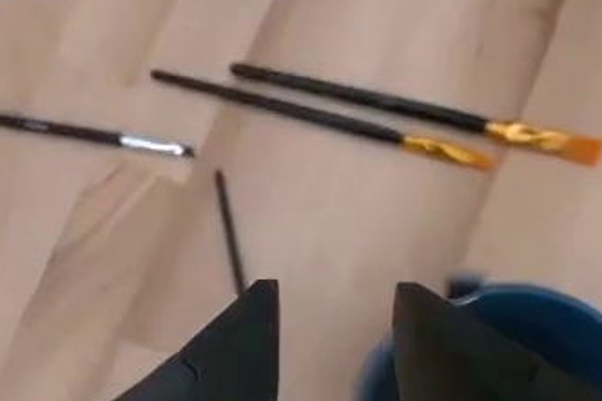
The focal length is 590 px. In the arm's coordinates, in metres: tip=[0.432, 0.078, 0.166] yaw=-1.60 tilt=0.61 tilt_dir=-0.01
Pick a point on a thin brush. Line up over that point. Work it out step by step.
Thin brush: pixel (233, 234)
Spot straight below the gripper: (318, 377)
Offset right in the image ≈ -0.040 m
Offset up in the image ≈ 0.067 m
Image right, in the arm's axes = (cos(yaw), sin(yaw)) = (cos(-1.60), sin(-1.60)) = (-0.029, -1.000)
Image up, in the arm's axes = (-sin(yaw), cos(yaw)) = (1.000, -0.029)
Move = offset right · image right + offset up · image up = -0.040 · (-0.029, -1.000) + 0.067 · (1.000, -0.029) = (0.068, 0.038) m
Target = tip + move = (0.432, 0.078) + (0.068, 0.038) = (0.500, 0.116) m
Distance to move = √(0.068² + 0.038²) = 0.078 m
Lined up to begin with (within 0.02 m)? 0.078 ≥ 0.02, so no
